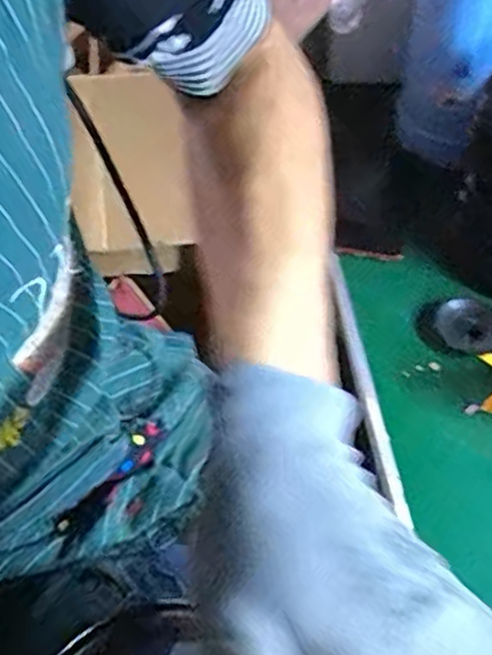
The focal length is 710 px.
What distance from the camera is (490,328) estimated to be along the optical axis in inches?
24.59

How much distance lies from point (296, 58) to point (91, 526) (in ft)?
0.945

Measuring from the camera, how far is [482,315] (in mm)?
630

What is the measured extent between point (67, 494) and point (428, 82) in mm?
529

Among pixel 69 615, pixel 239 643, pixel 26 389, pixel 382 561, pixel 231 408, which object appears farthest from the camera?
pixel 69 615

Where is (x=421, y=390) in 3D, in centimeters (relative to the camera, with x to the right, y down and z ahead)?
(15.1, 5.3, 61.0)

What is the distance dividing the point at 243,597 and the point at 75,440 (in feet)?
0.749

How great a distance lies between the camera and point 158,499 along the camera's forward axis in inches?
17.33

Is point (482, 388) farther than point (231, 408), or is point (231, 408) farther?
point (482, 388)

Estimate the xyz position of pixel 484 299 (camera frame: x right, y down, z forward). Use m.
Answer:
(0.221, -0.026, 0.646)

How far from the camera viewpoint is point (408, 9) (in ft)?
2.279

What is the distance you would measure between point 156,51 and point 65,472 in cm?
24.0

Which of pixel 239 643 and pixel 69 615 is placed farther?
pixel 69 615

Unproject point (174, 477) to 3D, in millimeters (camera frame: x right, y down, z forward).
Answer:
(-43, 91, 448)

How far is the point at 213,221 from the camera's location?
34.5 centimetres

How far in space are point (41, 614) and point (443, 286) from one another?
0.428 metres

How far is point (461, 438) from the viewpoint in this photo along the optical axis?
0.590 m

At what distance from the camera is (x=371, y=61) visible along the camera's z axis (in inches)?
29.90

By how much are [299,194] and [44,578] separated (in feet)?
0.815

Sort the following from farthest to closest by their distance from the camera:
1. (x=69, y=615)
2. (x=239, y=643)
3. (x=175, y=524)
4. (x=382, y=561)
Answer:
(x=175, y=524), (x=69, y=615), (x=382, y=561), (x=239, y=643)

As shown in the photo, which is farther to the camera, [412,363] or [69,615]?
[412,363]

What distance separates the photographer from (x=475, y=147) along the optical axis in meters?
0.657

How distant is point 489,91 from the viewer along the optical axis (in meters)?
0.620
